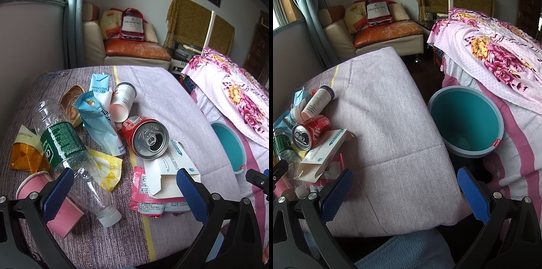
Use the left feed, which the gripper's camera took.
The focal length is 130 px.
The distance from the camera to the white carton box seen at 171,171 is 6.1 in.
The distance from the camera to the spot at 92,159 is 6.9 in.
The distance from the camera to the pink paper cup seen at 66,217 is 4.4 in.
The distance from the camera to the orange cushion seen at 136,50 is 38.4 in.
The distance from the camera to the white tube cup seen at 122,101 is 9.2 in.
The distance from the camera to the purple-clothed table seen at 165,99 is 14.4 in.
